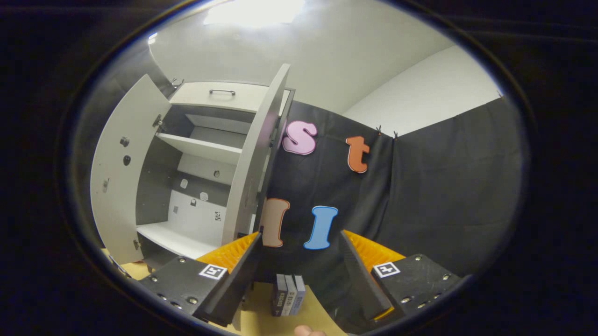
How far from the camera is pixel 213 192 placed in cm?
68.3

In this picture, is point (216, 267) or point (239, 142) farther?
point (239, 142)

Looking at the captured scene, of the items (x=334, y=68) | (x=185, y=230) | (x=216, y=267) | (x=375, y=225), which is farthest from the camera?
(x=334, y=68)

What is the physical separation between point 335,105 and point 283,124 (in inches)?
70.11

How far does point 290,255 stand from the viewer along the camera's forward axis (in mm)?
775

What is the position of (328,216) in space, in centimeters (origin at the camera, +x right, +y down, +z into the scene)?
(16.9, 30.7, 84.5)

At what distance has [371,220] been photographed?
0.867 metres

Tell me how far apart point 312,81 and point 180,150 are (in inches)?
63.11

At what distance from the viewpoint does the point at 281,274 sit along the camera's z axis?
0.740 meters

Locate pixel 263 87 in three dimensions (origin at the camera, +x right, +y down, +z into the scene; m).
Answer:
(-0.145, -0.376, 0.503)

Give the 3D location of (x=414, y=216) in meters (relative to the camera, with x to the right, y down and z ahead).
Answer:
(0.659, 0.294, 0.643)

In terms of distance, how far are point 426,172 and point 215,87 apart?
3.826 ft

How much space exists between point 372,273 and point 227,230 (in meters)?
0.171

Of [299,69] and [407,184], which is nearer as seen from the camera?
[407,184]

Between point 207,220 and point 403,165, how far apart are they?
49.54 inches

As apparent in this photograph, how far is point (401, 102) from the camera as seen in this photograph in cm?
96.8

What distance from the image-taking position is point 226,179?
0.711 meters

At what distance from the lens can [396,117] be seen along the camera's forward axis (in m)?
1.024

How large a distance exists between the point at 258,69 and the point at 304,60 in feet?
1.723

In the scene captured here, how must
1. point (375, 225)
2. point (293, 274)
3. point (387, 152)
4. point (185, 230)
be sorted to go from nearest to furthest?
point (185, 230)
point (293, 274)
point (375, 225)
point (387, 152)

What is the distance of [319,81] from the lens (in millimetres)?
1469

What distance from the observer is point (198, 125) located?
654mm
